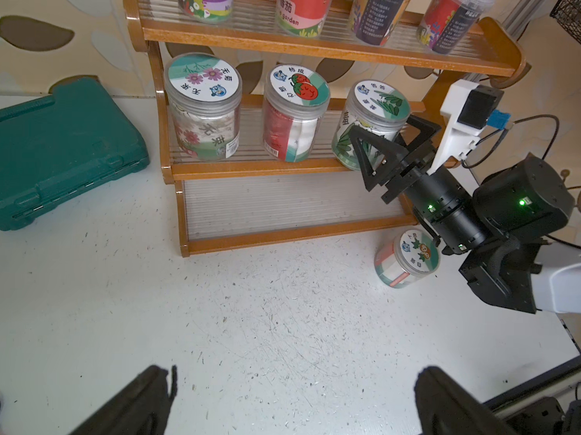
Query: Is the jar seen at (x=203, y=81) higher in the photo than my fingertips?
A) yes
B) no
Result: A
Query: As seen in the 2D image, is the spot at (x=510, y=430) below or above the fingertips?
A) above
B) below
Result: B
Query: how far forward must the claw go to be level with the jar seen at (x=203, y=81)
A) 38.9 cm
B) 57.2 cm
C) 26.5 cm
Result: C
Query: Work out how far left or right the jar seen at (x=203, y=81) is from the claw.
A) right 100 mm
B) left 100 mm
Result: B
